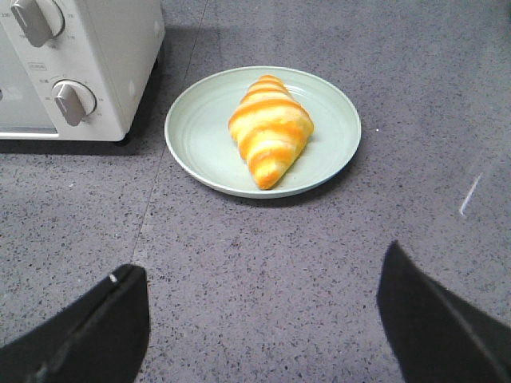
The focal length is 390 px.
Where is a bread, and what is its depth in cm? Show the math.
Pixel: (270, 127)
Edges: (240, 153), (299, 104)
Size in pixels = sqrt((299 - 240)**2 + (153 - 104)**2) = 77 px
True size ~ 7.3 cm
Depth = focal length * true size / size in pixels = 390 * 7.3 / 77 = 37.0 cm
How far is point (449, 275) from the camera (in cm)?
31.1
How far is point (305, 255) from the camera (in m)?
0.325
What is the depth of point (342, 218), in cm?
35.0
